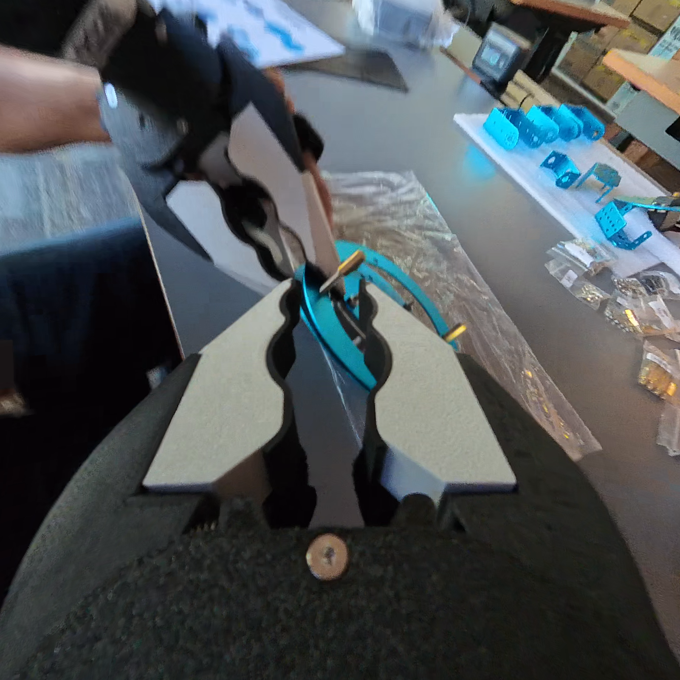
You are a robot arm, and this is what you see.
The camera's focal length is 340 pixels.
1. Which is closer to the camera if you compare the surface at column 260, row 303 and the surface at column 57, row 214? Reply in plain English.
It's the surface at column 260, row 303.
2. What's the distance to the surface at column 383, row 252 from the camera position? Answer in millimeters. Reply in plain English.
Approximately 304 millimetres.
3. Which lies at the greater depth: the surface at column 19, row 398 or the surface at column 115, row 270? Reply in plain English.
I think the surface at column 115, row 270.
